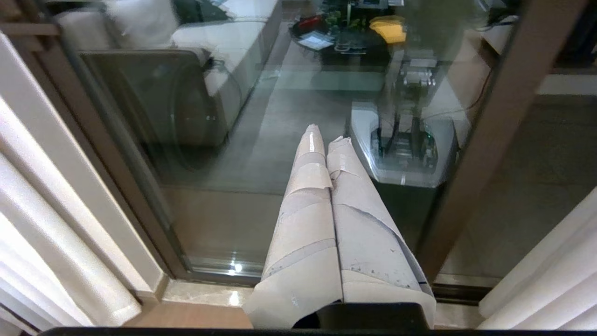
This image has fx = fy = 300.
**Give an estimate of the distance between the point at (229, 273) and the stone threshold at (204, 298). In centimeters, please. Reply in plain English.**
The estimated distance from the stone threshold at (204, 298) to the point at (229, 273) is 13.4 cm.

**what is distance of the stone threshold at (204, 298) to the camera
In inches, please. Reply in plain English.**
Seen from the camera, the stone threshold at (204, 298) lies at a depth of 44.3 in.

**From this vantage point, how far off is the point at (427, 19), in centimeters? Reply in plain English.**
In this image, the depth of the point at (427, 19) is roughly 47.0 cm.

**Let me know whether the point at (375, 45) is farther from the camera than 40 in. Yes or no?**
No

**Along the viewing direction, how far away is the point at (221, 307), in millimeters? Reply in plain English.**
The distance between the lens and the point at (221, 307) is 1101 mm.

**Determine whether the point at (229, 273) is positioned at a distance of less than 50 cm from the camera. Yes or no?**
No

